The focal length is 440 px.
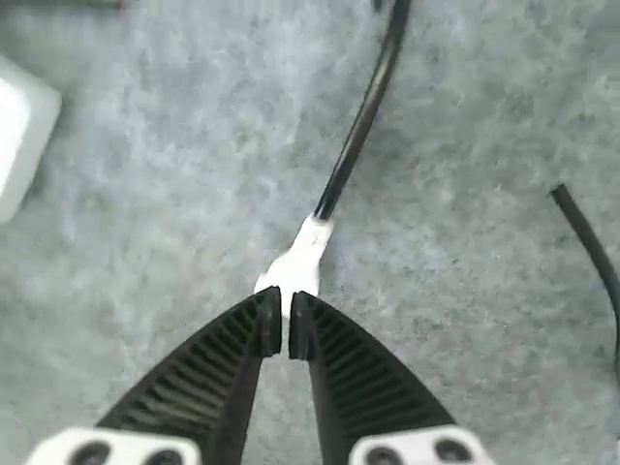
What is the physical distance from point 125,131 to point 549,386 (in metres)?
0.20

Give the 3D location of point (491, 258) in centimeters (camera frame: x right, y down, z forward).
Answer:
(6.4, 0.9, 16.3)

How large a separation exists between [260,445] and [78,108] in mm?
160

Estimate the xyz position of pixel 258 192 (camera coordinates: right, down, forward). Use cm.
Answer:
(-2.2, -1.4, 15.3)

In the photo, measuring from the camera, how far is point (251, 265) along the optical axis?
0.17 metres

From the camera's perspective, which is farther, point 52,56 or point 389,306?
point 389,306

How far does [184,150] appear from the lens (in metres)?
0.15

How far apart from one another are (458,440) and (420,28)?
0.11 meters

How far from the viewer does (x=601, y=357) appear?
0.18 meters

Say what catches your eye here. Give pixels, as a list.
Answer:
- cable (364, 122)

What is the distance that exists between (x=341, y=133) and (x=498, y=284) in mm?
84

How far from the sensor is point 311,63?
136 mm

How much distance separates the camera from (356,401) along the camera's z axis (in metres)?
0.09

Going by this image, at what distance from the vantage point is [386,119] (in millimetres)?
142

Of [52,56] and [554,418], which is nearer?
[52,56]

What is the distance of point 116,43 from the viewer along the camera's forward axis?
0.439ft

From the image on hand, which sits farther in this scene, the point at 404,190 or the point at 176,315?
the point at 176,315

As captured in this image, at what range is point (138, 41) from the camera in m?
0.13
